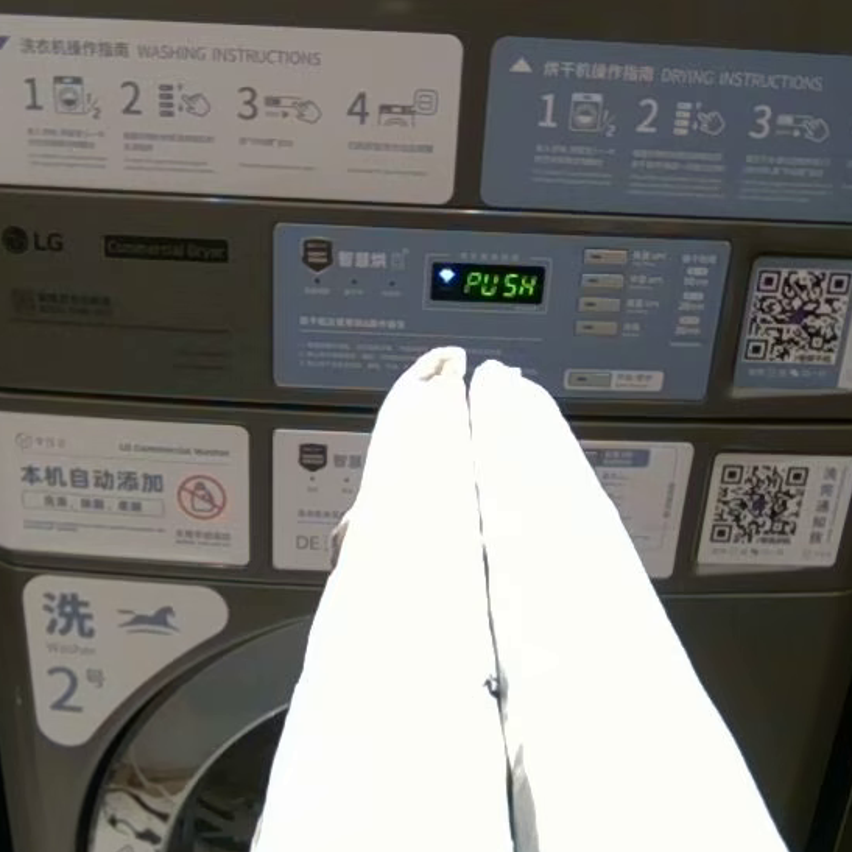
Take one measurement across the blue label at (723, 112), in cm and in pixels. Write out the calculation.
True size ≈ 9.4 cm
Edge pixels: (718, 217), (727, 51)
Size in pixels = √((727 - 718)² + (217 - 51)²) = 166 px
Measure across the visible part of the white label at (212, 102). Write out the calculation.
True size ≈ 9.4 cm
Edge pixels: (208, 194), (216, 24)
Size in pixels = √((216 - 208)² + (194 - 24)²) = 170 px
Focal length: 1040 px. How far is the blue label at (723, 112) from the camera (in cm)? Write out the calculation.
Depth = focal length · true size / size in pixels = 1040 · 9.4 / 166 = 58.9 cm
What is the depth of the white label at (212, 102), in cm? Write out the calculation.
Depth = focal length · true size / size in pixels = 1040 · 9.4 / 170 = 57.5 cm
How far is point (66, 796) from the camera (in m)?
0.815
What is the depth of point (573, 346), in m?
0.652
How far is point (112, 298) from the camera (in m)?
0.643
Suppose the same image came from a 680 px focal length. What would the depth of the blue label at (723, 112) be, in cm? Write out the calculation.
Depth = focal length · true size / size in pixels = 680 · 9.4 / 166 = 38.5 cm
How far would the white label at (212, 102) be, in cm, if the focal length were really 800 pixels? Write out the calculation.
Depth = focal length · true size / size in pixels = 800 · 9.4 / 170 = 44.2 cm
